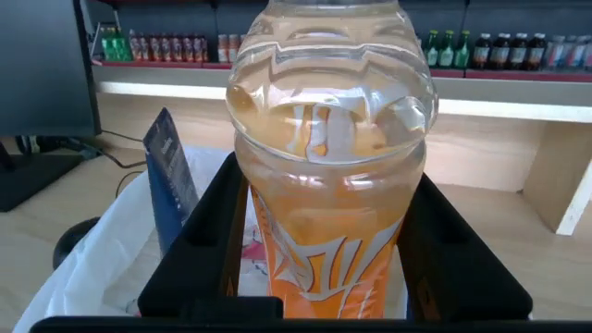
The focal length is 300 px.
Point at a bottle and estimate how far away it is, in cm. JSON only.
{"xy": [461, 54], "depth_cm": 159.7}
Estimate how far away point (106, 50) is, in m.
1.643
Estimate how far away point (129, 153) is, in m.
0.628
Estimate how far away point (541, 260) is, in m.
0.347
